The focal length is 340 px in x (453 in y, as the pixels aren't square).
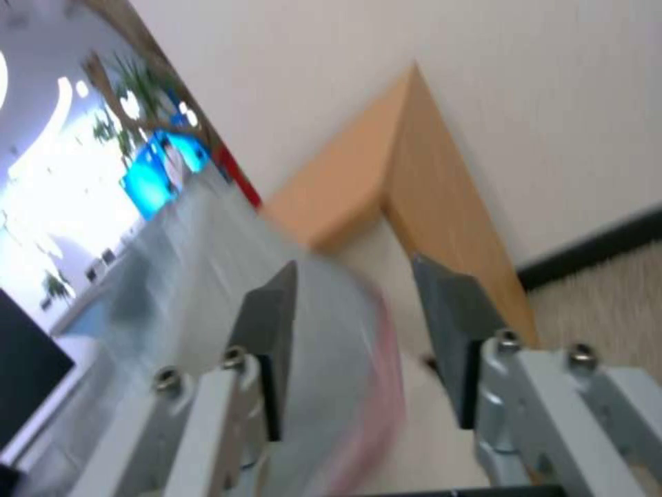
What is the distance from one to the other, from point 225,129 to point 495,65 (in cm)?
55.1

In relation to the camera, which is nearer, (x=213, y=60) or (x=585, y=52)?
(x=585, y=52)

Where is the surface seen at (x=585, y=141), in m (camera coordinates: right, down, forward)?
(0.448, -0.143, 0.585)

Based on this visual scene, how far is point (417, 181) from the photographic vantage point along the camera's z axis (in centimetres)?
38.4

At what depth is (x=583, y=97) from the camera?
556mm

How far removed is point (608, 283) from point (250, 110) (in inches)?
29.85

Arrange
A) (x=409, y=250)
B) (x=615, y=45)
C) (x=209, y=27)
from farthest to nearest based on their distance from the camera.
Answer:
(x=209, y=27), (x=615, y=45), (x=409, y=250)

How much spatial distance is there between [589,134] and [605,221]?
0.147 metres

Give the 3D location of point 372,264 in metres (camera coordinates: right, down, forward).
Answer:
(0.043, 0.011, 0.352)

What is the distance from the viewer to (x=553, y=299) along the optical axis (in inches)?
27.25

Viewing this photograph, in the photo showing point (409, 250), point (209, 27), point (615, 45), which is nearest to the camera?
point (409, 250)

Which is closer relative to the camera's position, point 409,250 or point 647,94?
point 409,250

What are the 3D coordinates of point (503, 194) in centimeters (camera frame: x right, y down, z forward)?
(34.1, -8.3, 65.9)

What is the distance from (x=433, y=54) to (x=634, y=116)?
13.36 inches

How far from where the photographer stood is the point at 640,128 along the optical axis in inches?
21.90

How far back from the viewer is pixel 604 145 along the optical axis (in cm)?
58.0

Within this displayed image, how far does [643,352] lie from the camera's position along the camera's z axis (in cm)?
53.5

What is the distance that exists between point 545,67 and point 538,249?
28.0 cm

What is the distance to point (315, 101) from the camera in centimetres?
66.8

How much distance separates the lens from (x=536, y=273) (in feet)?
2.336

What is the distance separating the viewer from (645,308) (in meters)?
0.569

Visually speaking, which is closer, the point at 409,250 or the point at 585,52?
the point at 409,250

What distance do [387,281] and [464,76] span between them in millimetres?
381
